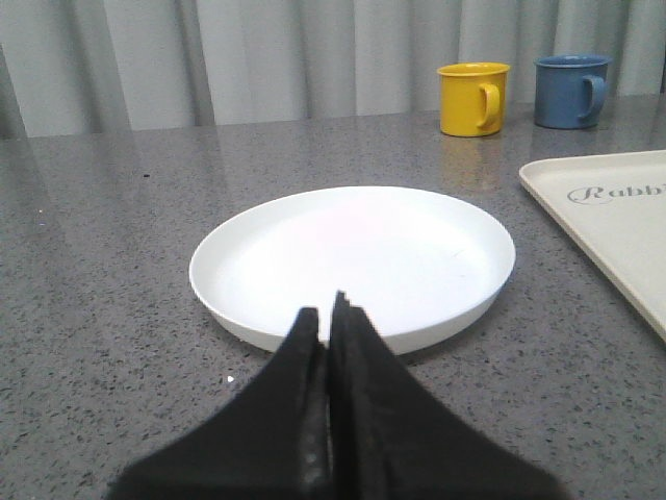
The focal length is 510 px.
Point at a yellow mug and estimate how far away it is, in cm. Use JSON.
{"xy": [472, 85], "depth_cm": 53.9}
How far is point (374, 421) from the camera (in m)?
0.071
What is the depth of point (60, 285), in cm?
32.5
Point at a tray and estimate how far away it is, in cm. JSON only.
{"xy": [607, 198], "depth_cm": 37.3}
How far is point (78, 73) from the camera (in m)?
0.698
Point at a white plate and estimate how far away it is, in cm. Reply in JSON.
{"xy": [419, 257], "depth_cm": 31.8}
